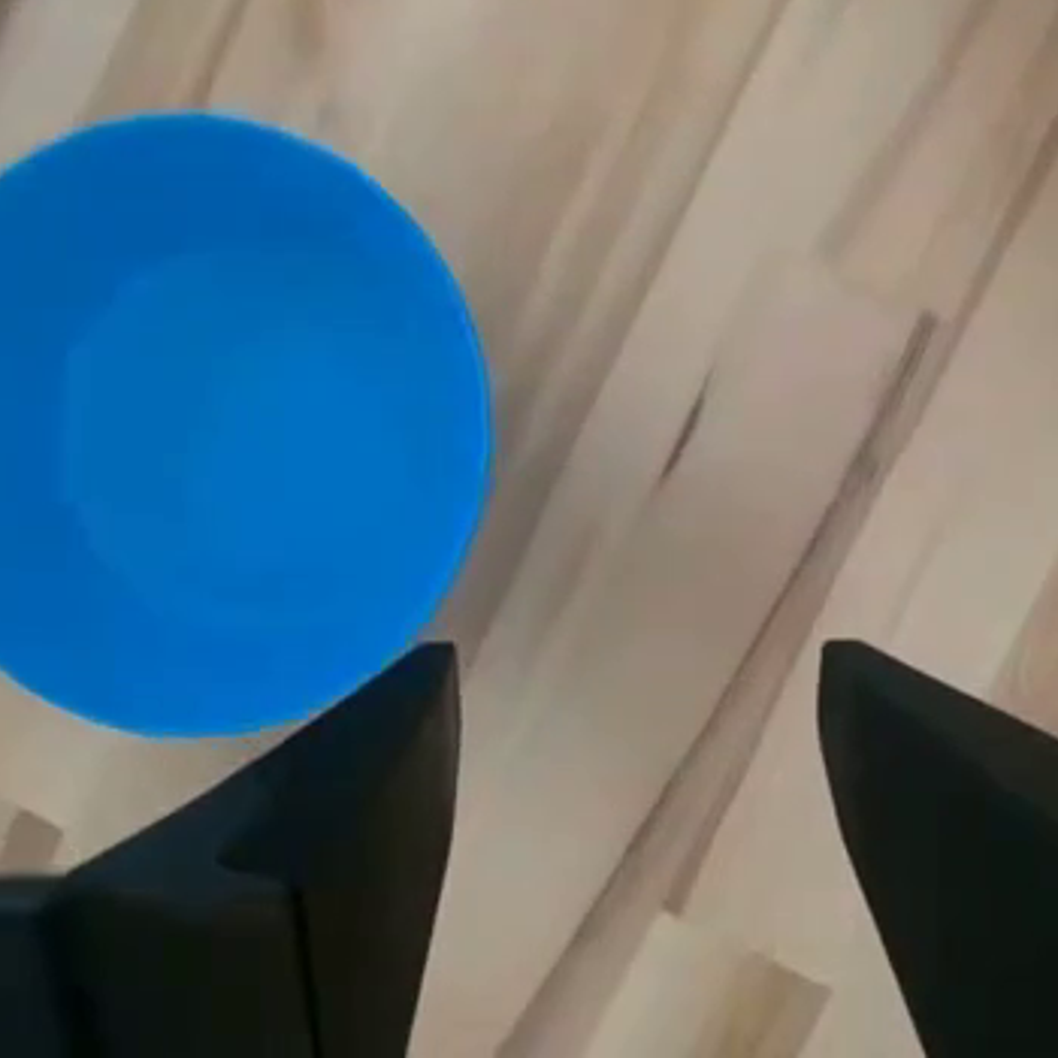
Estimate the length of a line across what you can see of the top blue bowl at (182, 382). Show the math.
Actual size ≈ 11.3 cm
Edges: (184, 116), (184, 736)
Size in pixels = 736 − 116 = 620 px
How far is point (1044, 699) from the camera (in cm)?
22.5
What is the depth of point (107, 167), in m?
0.183
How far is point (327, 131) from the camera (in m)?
0.217
